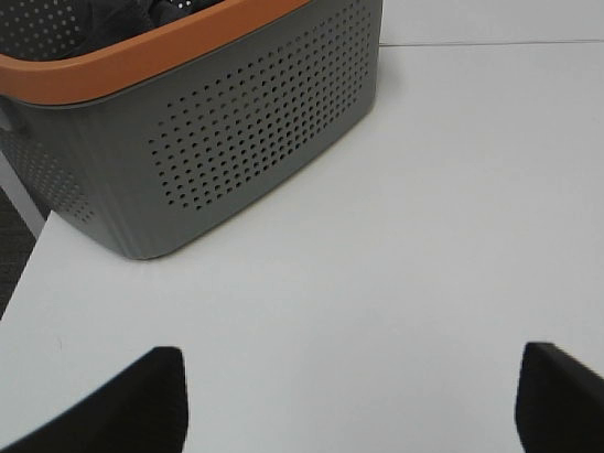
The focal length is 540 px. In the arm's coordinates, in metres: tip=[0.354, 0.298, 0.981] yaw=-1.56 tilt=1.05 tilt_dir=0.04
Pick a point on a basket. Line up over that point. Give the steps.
Basket: at (243, 121)
Going straight down, the gripper lands: below the image
Offset right in the image ≈ -0.090 m
Offset up in the image ≈ 0.299 m
Image right, in the arm's axes = (cos(yaw), sin(yaw)) = (cos(-1.56), sin(-1.56)) = (0.011, -1.000)
Image up, in the arm's axes = (-sin(yaw), cos(yaw)) = (1.000, 0.011)
Move = offset right × image right + offset up × image up = -0.090 × (0.011, -1.000) + 0.299 × (1.000, 0.011) = (0.298, 0.093) m
Target = tip + move = (0.354, 0.298) + (0.298, 0.093) = (0.652, 0.391) m
Distance to move = √(0.298² + 0.093²) = 0.312 m
Lined up before moving (within 0.02 m)? 0.312 ≥ 0.02, so no
